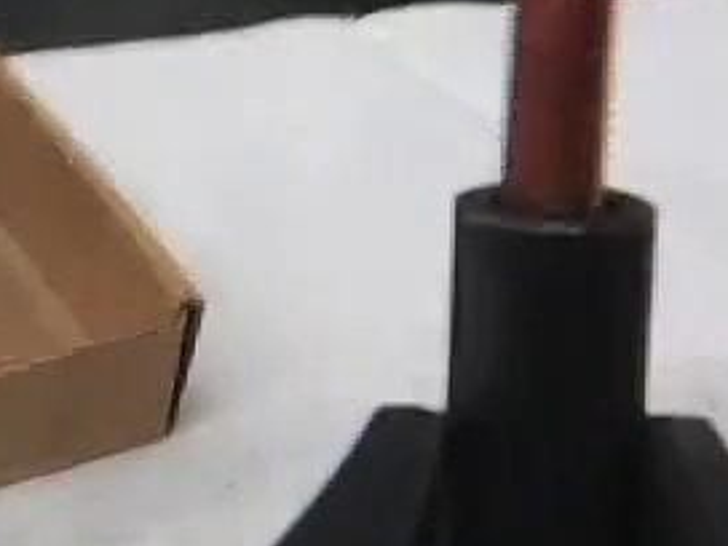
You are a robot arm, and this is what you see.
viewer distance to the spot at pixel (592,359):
0.11 meters
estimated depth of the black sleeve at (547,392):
0.11 meters
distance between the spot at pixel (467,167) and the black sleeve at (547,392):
0.41 meters
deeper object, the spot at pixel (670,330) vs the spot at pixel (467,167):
The spot at pixel (467,167)
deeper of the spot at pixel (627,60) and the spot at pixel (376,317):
The spot at pixel (627,60)
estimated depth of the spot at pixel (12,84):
0.42 meters
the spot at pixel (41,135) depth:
0.40 meters
